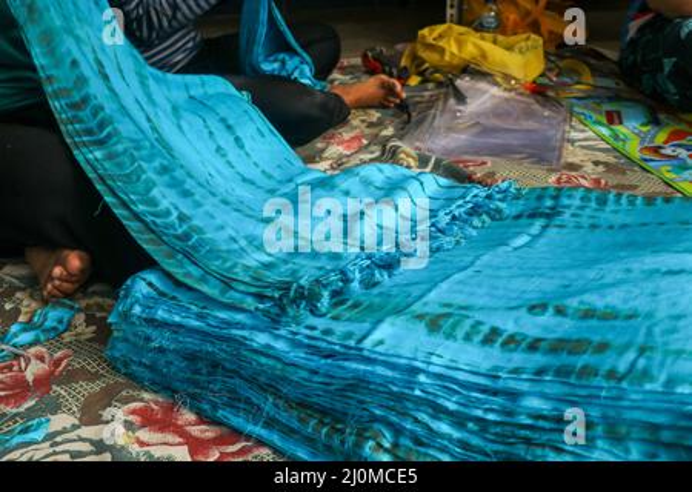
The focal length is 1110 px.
Measured along its longest side, the yellow plastic bag at <474, 54> is about 0.4 m.
